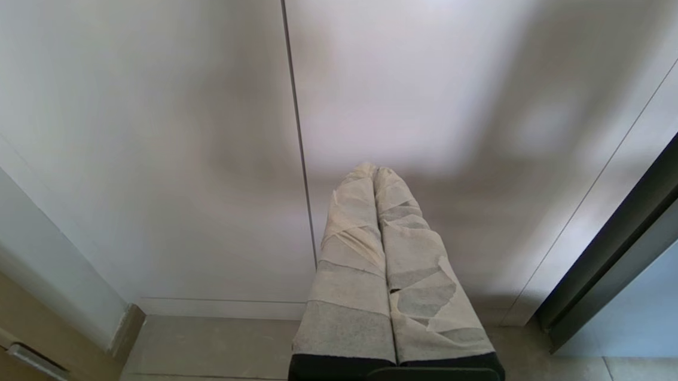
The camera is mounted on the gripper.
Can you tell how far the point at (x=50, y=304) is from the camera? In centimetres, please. Roughly 69.9 cm.
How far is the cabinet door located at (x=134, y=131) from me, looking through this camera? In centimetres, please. 53.9 cm from the camera.
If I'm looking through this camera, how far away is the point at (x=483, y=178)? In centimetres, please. Roughly 60.3 cm.
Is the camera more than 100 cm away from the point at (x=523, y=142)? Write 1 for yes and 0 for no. 0
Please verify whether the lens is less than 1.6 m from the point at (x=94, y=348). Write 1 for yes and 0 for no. 1
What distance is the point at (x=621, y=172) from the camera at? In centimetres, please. Around 58.4 cm.
